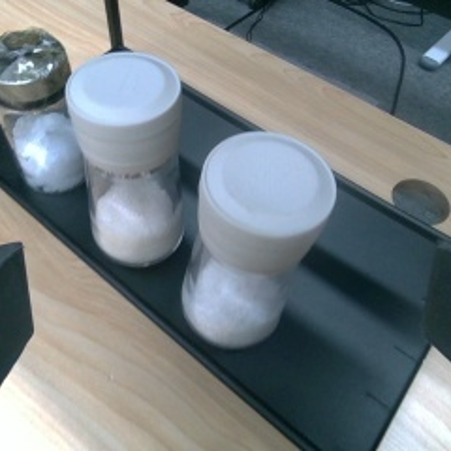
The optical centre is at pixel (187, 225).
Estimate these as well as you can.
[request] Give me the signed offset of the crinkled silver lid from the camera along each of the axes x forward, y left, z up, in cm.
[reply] (26.6, 10.7, 10.8)
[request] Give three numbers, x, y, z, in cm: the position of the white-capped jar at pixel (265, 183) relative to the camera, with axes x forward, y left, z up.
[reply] (19.4, -3.7, 2.0)
